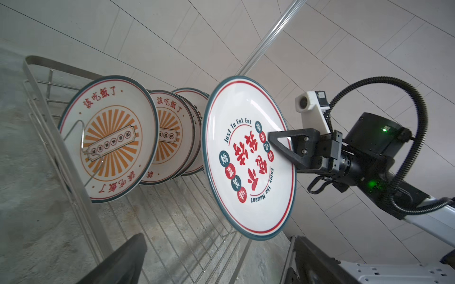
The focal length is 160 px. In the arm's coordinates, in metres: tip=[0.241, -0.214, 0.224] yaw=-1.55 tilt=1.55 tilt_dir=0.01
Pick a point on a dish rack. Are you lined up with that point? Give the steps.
Dish rack: pixel (173, 211)
Where the gripper would land if it went straight down: below the picture
Error right in the picture ≈ 0.043 m
Error up in the picture ≈ 0.199 m
Picture right, in the arm's axes = (cos(yaw), sin(yaw)) = (cos(-1.55), sin(-1.55)) = (0.021, -1.000)
Picture up, in the arm's axes = (-sin(yaw), cos(yaw)) = (1.000, 0.021)
Move = error right * picture right + error up * picture up = 0.043 * (0.021, -1.000) + 0.199 * (1.000, 0.021) = (0.200, -0.039) m
Goal = tip + move = (0.241, -0.214) + (0.200, -0.039) = (0.441, -0.253) m
Distance to move = sqrt(0.200^2 + (-0.039)^2) = 0.204 m
Lined up (within 0.02 m)? 0.204 >= 0.02, so no
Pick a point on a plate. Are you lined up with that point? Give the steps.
Plate: pixel (252, 175)
Where the gripper would land if it went straight down: below the picture
Error right in the picture ≈ 0.060 m
Error up in the picture ≈ 0.116 m
Picture right, in the arm's axes = (cos(yaw), sin(yaw)) = (cos(-1.55), sin(-1.55)) = (0.021, -1.000)
Picture up, in the arm's axes = (-sin(yaw), cos(yaw)) = (1.000, 0.021)
Move = error right * picture right + error up * picture up = 0.060 * (0.021, -1.000) + 0.116 * (1.000, 0.021) = (0.117, -0.058) m
Goal = tip + move = (0.241, -0.214) + (0.117, -0.058) = (0.358, -0.272) m
Distance to move = sqrt(0.117^2 + (-0.058)^2) = 0.131 m
Lined up (within 0.02 m)? 0.131 >= 0.02, so no
